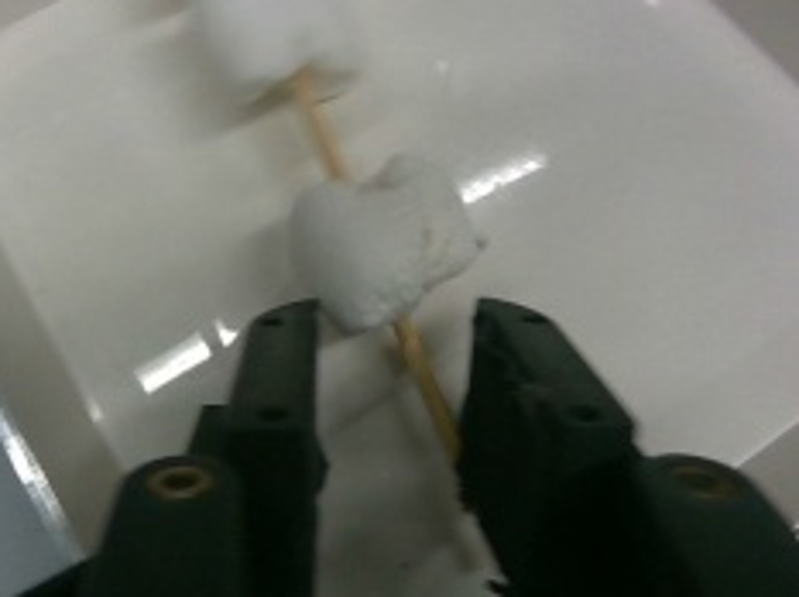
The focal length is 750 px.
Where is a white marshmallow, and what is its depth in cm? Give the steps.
Position in the image: (272, 15)
Edges: (200, 29), (354, 29)
Span in pixels = 354 - 200 = 154 px
Physical span: about 2.5 cm
Depth = focal length * physical span / span in pixels = 750 * 2.5 / 154 = 12.2 cm
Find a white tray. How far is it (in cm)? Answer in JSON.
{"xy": [721, 159], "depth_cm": 12.8}
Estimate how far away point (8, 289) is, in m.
0.116
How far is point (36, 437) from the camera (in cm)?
9.9
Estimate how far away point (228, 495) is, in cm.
6.3
